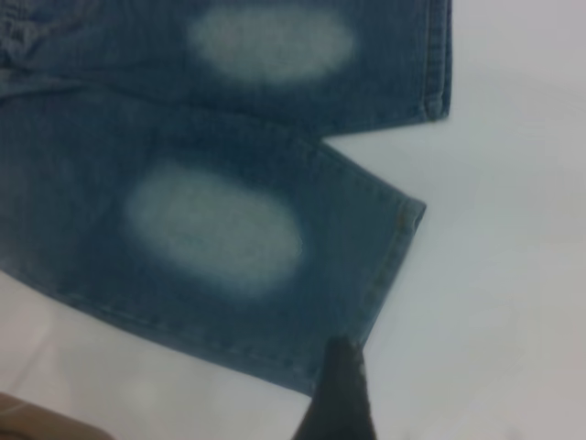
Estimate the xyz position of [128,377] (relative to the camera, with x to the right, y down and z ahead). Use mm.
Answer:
(-134, 128, 473)

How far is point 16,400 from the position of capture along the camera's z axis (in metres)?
0.480

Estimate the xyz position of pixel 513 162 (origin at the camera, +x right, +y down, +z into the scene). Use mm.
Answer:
(198, -55, 494)

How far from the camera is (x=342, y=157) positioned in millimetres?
517

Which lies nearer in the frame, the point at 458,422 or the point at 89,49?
the point at 458,422

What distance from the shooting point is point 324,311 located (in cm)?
47.1

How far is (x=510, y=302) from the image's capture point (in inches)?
17.75

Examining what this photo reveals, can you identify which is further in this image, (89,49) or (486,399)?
(89,49)

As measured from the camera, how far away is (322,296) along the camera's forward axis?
1.560ft

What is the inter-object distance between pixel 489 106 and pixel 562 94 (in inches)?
2.56

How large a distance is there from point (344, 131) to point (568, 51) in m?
0.221

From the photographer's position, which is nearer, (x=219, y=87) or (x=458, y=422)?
(x=458, y=422)

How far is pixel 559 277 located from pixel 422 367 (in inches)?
5.24

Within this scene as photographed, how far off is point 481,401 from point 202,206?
0.288 m

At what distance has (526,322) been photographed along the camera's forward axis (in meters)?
0.444

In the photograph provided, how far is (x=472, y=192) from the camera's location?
48.9cm

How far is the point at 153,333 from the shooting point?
48.5 centimetres

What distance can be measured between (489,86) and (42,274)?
1.475 ft

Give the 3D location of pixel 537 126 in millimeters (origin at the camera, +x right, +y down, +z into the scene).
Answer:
(223, -88, 503)

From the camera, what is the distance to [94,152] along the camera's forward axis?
553 millimetres

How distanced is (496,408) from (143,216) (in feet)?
1.125
